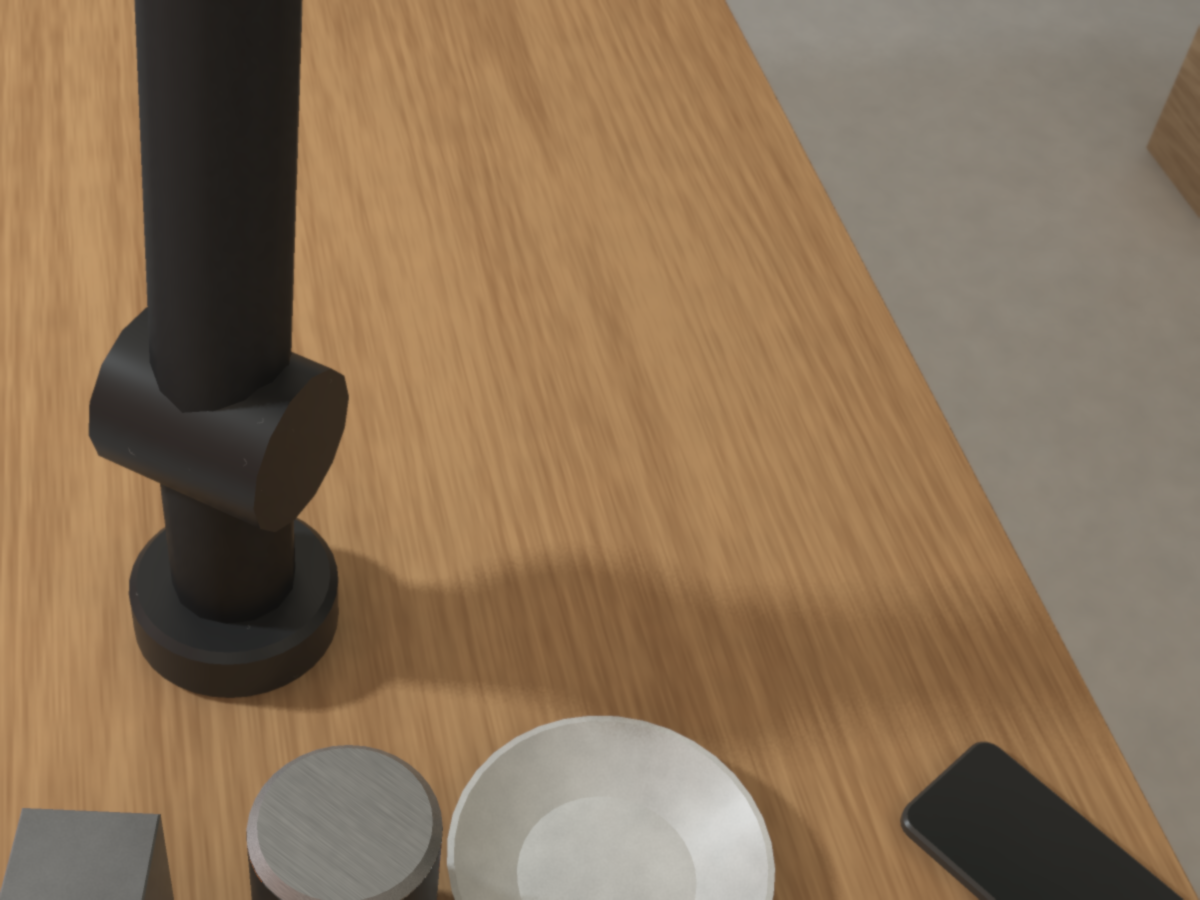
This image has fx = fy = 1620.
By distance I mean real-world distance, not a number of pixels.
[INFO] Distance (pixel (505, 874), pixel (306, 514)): 237 mm
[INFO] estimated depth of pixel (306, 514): 862 mm
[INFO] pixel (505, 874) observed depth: 723 mm
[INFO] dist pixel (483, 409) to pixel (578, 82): 342 mm
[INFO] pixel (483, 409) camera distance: 931 mm
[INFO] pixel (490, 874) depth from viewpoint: 718 mm
